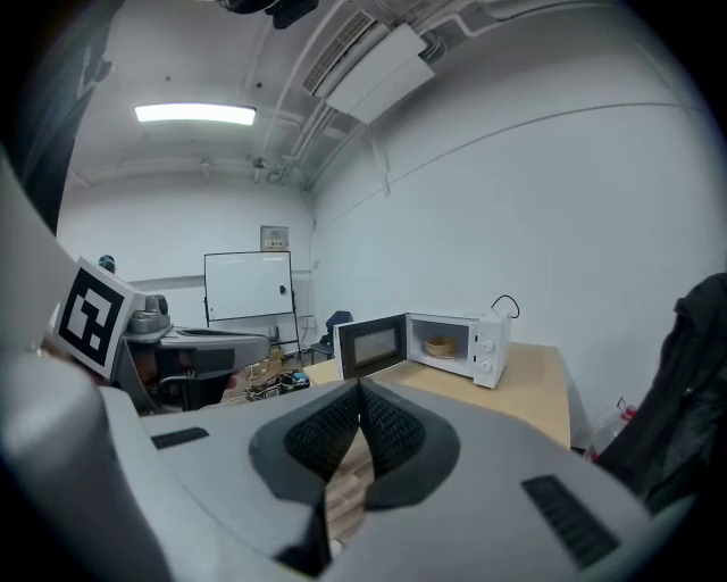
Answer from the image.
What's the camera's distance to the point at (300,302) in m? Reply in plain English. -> The point at (300,302) is at a depth of 2.59 m.
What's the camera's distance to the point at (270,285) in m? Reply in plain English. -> The point at (270,285) is at a depth of 2.06 m.
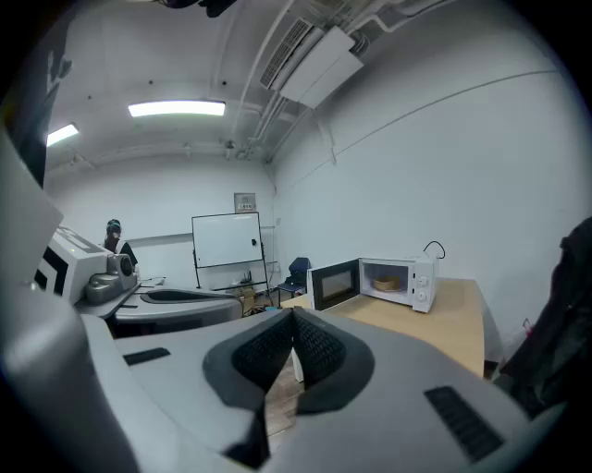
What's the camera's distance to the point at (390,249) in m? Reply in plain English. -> The point at (390,249) is at a depth of 1.10 m.
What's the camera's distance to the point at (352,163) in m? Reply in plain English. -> The point at (352,163) is at a depth of 1.31 m.
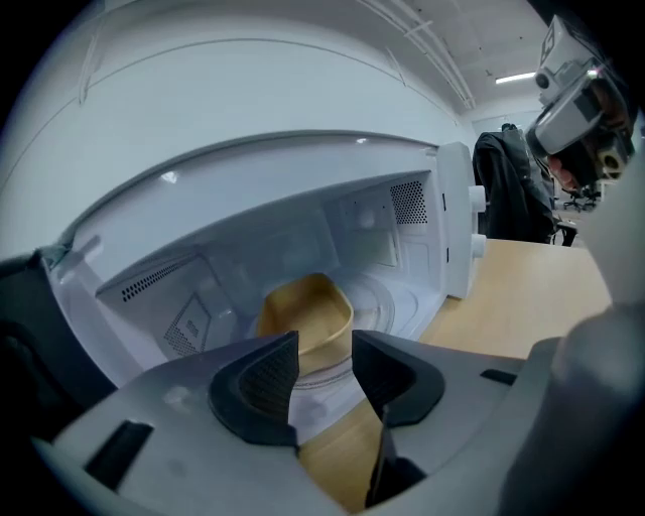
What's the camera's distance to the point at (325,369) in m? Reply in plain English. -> The point at (325,369) is at a depth of 0.14 m.
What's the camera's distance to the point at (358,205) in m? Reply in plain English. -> The point at (358,205) is at a depth of 0.26 m.
